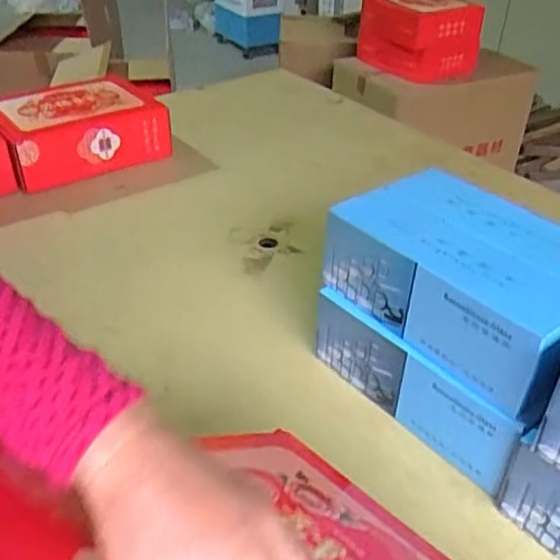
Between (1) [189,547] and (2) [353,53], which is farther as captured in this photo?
(2) [353,53]

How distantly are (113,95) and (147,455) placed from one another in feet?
3.88

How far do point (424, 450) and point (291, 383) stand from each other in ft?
0.63

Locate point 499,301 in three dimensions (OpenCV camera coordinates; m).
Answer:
(0.212, 0.021, 0.609)

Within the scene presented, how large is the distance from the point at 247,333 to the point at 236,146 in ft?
2.05

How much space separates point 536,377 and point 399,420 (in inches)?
7.93

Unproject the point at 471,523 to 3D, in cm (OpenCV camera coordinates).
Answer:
(20.3, 25.7, 66.5)

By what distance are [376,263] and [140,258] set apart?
0.53 meters

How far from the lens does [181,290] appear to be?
103.3cm

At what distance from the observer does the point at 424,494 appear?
0.69 meters

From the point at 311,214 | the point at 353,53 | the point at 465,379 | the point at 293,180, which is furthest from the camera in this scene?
the point at 353,53

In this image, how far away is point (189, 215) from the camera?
117.6 cm

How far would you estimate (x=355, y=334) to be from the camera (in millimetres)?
777

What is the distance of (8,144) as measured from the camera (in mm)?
1154

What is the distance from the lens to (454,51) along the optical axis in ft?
6.54

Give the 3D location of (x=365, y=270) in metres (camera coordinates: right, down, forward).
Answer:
(0.099, -0.012, 0.727)

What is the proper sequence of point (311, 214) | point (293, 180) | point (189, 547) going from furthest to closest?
point (293, 180), point (311, 214), point (189, 547)

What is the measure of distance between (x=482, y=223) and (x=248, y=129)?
81.2cm

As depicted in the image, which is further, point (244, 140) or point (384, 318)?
point (244, 140)

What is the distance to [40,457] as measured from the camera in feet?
0.96

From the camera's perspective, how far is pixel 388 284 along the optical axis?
71.1 cm

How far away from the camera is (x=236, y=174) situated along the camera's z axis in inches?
54.27

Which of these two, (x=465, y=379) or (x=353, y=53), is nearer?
(x=465, y=379)
